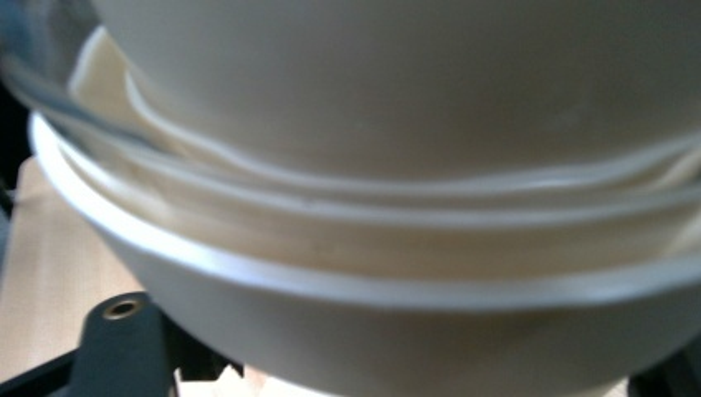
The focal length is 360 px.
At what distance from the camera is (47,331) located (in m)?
0.224

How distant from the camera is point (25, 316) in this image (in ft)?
0.763

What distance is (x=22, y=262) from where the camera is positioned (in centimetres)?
26.7

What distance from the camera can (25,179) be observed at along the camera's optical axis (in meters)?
0.345

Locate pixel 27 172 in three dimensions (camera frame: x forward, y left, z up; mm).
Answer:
(354, 320, 25)

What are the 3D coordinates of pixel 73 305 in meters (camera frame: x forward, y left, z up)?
(0.238, 0.184, -0.071)

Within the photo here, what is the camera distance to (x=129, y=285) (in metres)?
0.248

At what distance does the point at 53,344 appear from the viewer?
21.7 cm

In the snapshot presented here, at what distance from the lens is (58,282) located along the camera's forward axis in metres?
0.252

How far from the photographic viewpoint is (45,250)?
0.902 ft

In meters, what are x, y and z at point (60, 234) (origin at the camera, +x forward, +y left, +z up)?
(0.289, 0.234, -0.029)

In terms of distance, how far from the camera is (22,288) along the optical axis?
9.81 inches
